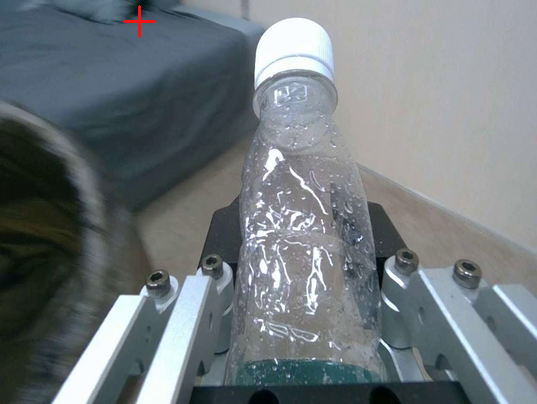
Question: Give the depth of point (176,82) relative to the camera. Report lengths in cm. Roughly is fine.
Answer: 70 cm

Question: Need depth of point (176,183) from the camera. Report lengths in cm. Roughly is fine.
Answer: 82 cm

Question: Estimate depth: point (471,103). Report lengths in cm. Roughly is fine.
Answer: 57 cm

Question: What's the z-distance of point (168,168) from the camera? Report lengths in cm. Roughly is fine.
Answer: 76 cm

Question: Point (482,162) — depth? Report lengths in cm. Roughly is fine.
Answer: 62 cm

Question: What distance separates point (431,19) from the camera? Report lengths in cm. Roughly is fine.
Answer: 56 cm

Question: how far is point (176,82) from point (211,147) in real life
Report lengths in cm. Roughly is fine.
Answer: 19 cm

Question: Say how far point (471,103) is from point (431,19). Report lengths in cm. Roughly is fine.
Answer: 16 cm

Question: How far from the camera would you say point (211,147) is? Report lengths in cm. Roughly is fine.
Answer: 85 cm

